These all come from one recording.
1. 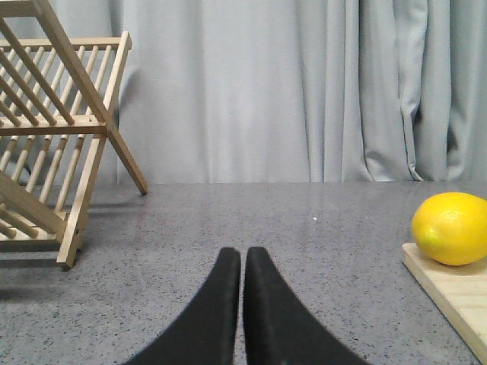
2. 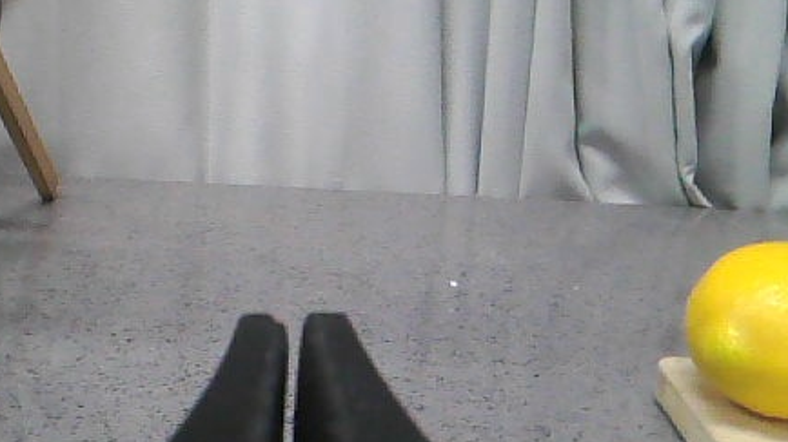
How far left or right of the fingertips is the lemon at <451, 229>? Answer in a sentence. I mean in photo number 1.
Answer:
The sideways correction needed to align the end effector with the lemon at <451, 229> is 178 mm right.
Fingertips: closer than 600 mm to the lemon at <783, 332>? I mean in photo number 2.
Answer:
Yes
